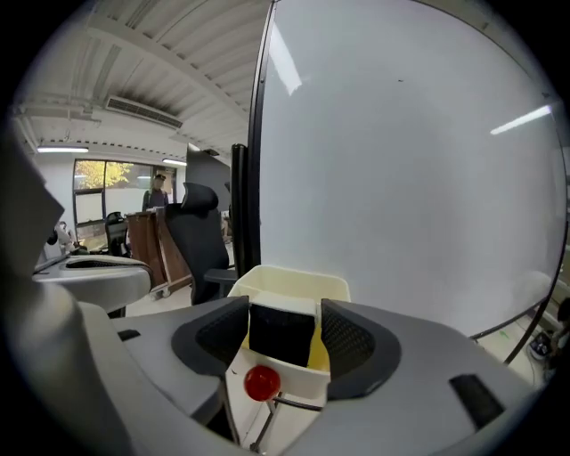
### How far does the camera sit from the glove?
not in the image

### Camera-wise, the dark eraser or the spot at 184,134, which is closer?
the dark eraser

